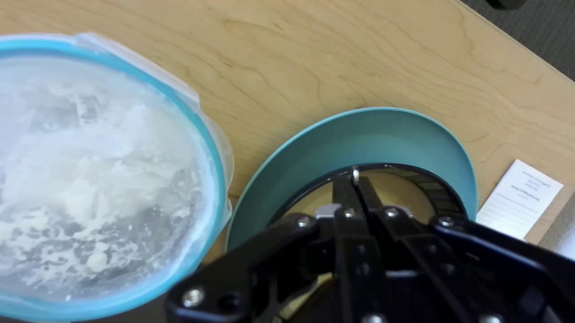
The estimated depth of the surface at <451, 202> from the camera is 11.1 inches.
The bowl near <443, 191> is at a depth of 10.9 inches.
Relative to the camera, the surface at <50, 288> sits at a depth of 7.7 inches.
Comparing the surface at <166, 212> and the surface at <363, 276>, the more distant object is the surface at <166, 212>.
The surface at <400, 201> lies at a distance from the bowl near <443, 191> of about 1.8 inches.
